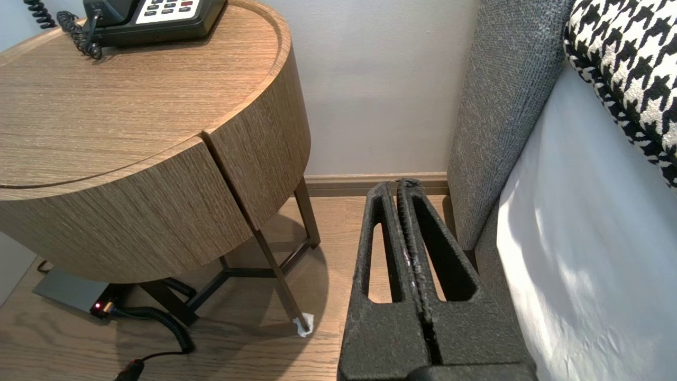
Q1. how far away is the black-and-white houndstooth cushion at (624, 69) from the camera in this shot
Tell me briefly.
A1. Around 19.4 cm.

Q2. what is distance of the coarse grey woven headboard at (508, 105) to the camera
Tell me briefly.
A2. Approximately 35.8 cm.

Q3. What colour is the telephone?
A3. Black with white keys

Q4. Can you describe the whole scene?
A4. A wooden bedside table with a telephone on top stands next to a bed with white bedding, a grey fabric headboard and a houndstooth cushion. Beneath the table, a small box with black cables sits on the wood-look floor. A dark gripper with two fingers reaches in from the bottom of the view, in front of a pale wall.

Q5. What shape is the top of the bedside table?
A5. The tabletop has a rounded, curved outline.

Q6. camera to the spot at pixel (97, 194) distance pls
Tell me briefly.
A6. Roughly 26.9 cm from the viewpoint.

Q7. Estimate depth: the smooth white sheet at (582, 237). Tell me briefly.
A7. About 30.0 cm.

